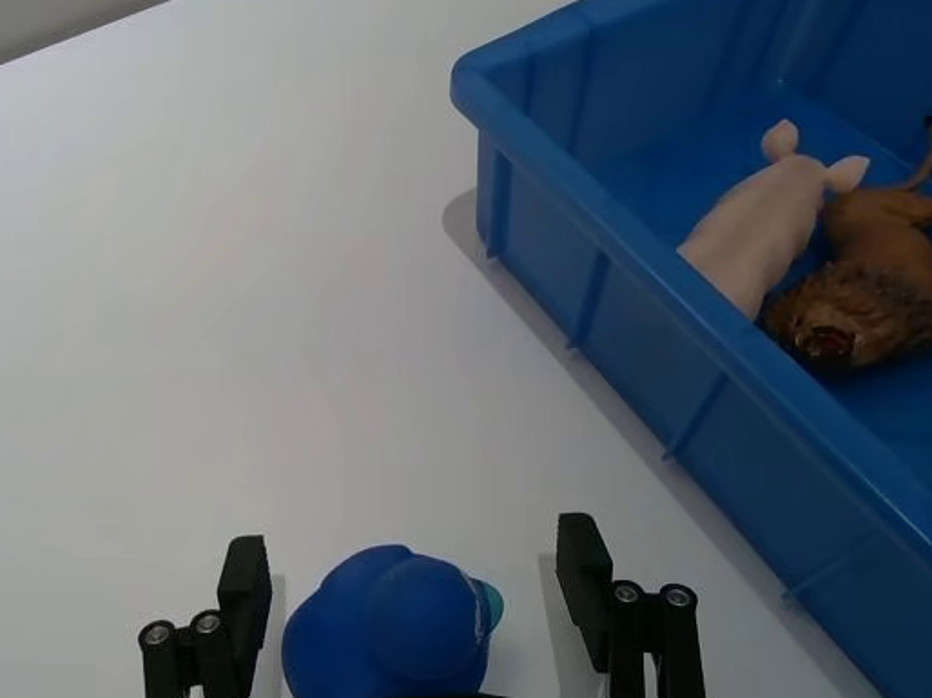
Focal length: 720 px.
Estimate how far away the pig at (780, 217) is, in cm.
20.7
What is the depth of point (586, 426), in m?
0.22
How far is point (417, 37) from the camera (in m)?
0.34
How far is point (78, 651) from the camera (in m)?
0.19
